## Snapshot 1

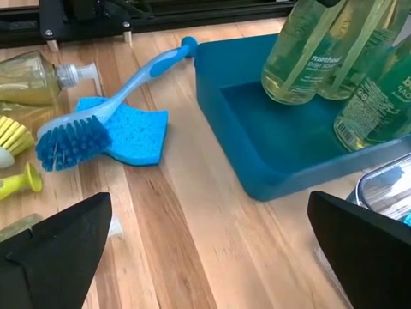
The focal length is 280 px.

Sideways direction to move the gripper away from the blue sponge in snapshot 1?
right

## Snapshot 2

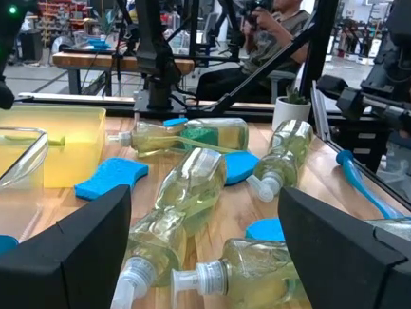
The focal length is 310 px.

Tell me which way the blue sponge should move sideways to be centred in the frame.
right

